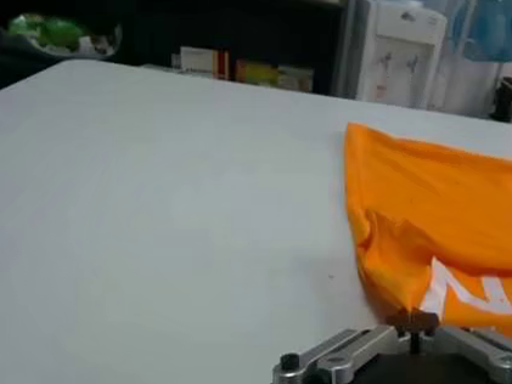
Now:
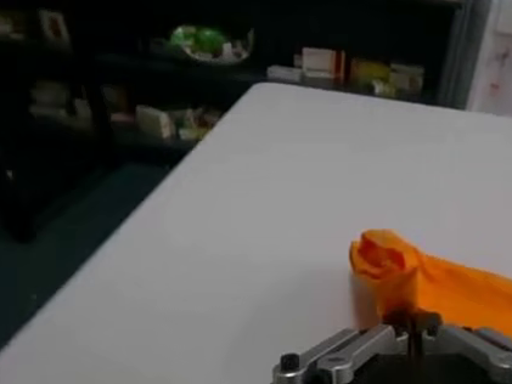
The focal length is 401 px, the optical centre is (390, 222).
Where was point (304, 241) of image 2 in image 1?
[69, 207]
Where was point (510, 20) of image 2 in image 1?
[389, 23]
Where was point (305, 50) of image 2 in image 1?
[183, 49]
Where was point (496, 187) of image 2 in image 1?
[323, 158]
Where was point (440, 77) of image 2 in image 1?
[331, 79]
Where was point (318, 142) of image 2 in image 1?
[130, 117]
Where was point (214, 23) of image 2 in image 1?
[71, 16]
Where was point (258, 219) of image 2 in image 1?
[14, 187]
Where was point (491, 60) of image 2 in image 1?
[375, 62]
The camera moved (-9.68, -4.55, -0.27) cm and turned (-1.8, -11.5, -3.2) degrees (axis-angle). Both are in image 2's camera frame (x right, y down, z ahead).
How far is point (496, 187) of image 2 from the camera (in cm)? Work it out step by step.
Match in image 1: (323, 158)
Lens distortion: small
With the camera's turn undone = (323, 158) rotated by (1.8, 11.5, 3.2) degrees = (408, 144)
Parallax in x = 408 - 496 = -88 px
Pixels from centre = 408 - 390 = 18 px
Depth = (focal length * move right - pixels from centre * move ahead) / parallax = (401 * (-9.68) - 18 * (-0.27)) / (-88) = (-3881.68 - (-4.86)) / (-88) = -3876.82 / (-88) = 44.1 cm
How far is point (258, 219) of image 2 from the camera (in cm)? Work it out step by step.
Match in image 1: (14, 187)
Lens distortion: too large to triangulate
Depth: about 33.5 cm
